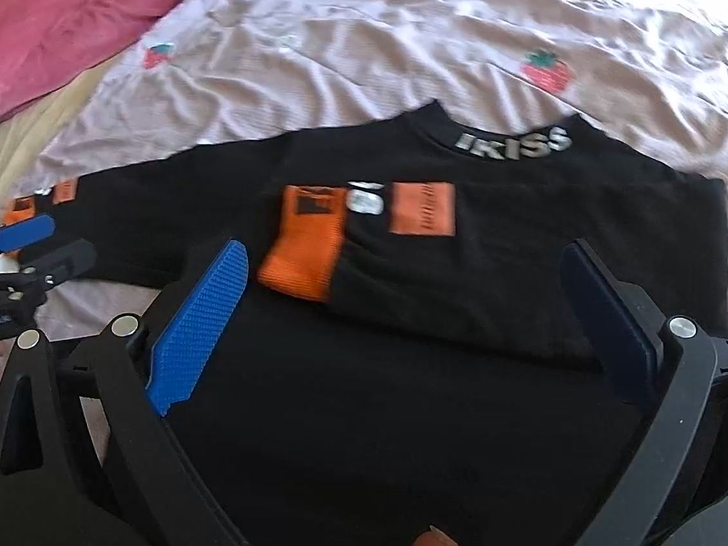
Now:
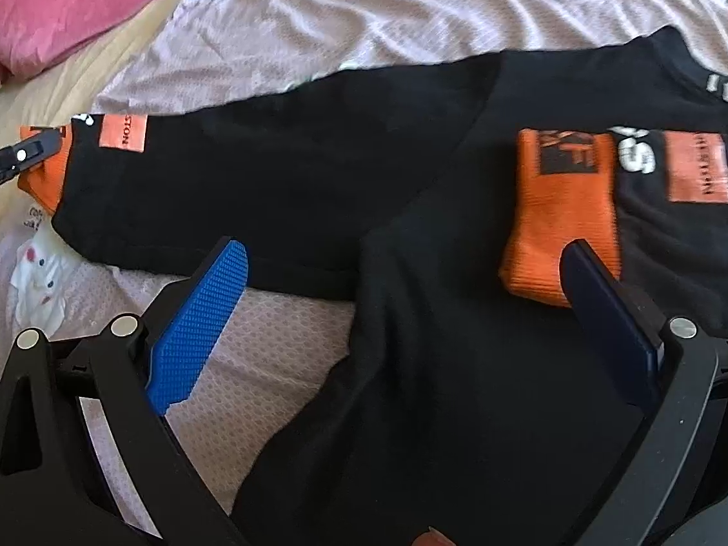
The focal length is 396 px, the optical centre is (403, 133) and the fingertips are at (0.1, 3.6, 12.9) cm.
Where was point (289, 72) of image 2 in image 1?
[168, 145]
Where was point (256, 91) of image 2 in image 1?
[147, 158]
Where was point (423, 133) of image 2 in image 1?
[235, 188]
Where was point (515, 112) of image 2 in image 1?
[293, 173]
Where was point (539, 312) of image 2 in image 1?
[284, 301]
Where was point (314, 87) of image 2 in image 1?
[180, 156]
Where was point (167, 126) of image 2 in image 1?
[88, 181]
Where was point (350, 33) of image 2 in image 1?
[208, 115]
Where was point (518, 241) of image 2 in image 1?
[272, 256]
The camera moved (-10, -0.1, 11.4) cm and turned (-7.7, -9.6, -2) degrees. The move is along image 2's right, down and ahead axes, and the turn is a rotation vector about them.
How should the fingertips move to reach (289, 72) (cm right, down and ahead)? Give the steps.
Same point in image 1: (168, 145)
Lens distortion: too large to triangulate
Depth ~ 29.3 cm
Right of the camera ~ -8.8 cm
Down from the camera ~ -4.7 cm
From the fingertips = (right, down, depth) - fingertips = (-8.8, -4.7, 29.3) - (0.1, 3.6, 12.9) = (-8.9, -8.3, 16.4) cm
If I closed now, would that point be between the fingertips? no
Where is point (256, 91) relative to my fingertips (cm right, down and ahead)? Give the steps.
Same point in image 1: (147, 158)
Lens distortion: too large to triangulate
Depth ~ 28.6 cm
Right of the camera ~ -11.2 cm
Down from the camera ~ -3.1 cm
From the fingertips = (right, down, depth) - fingertips = (-11.2, -3.1, 28.6) - (0.1, 3.6, 12.9) = (-11.3, -6.7, 15.7) cm
If I closed now, would that point be between the fingertips? no
